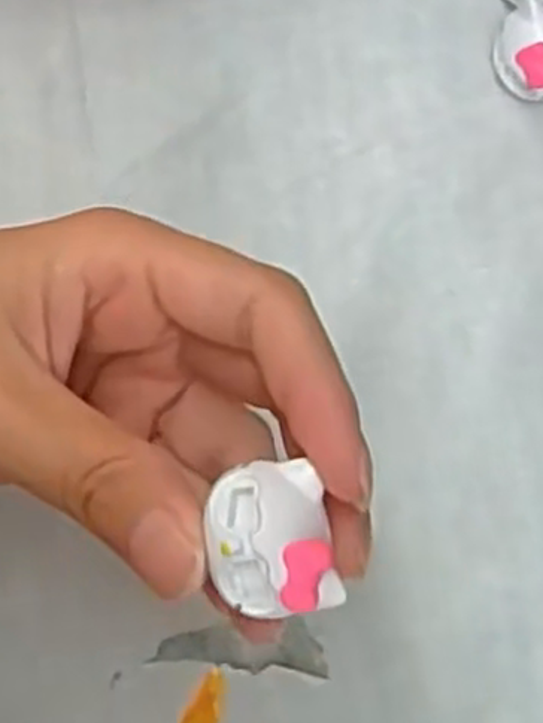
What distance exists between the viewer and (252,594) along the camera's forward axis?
0.174 meters

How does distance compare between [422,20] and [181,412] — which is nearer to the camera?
[181,412]

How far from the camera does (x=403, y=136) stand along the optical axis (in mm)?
278

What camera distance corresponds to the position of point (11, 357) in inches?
7.26

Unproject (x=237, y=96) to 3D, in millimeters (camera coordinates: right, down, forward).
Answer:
(-9, -72, 277)

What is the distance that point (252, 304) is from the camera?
18.3 cm

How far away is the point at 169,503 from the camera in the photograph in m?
0.176

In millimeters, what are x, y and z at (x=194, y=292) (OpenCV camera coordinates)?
(-14, -12, 187)

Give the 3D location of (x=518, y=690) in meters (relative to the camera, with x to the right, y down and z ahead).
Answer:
(0.060, 0.080, 0.259)

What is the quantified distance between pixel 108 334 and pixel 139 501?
38 millimetres

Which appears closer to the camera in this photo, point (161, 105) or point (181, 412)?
point (181, 412)

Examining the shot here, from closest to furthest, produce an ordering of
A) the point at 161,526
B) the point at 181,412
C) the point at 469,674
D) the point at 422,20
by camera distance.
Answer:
the point at 161,526
the point at 181,412
the point at 469,674
the point at 422,20

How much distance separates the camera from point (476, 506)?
0.263m

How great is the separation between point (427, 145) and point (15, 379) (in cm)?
14.3

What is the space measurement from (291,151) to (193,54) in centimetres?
3.9

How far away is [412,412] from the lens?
26.8 cm

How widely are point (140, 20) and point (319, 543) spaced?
17.2cm

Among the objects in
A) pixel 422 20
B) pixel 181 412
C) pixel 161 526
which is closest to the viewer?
pixel 161 526

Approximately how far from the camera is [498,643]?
10.24 inches

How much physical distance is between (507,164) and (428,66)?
3.5 centimetres

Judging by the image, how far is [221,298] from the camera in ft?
0.608

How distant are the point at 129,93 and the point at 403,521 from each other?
13.4cm
